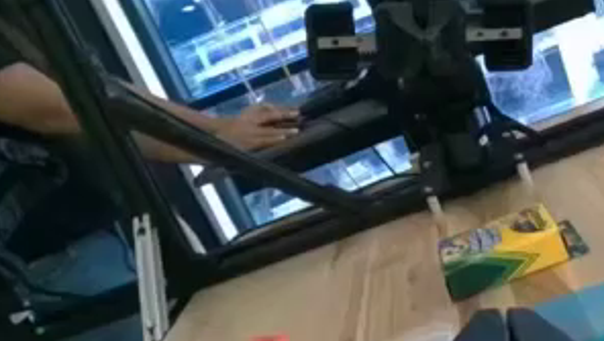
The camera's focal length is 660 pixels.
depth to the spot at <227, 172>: 85.0 cm
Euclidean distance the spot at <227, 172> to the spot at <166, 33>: 290.2 cm
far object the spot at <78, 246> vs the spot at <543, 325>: the spot at <78, 246>
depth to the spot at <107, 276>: 91.1 cm
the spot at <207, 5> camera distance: 354.8 cm
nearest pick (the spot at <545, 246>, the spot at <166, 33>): the spot at <545, 246>
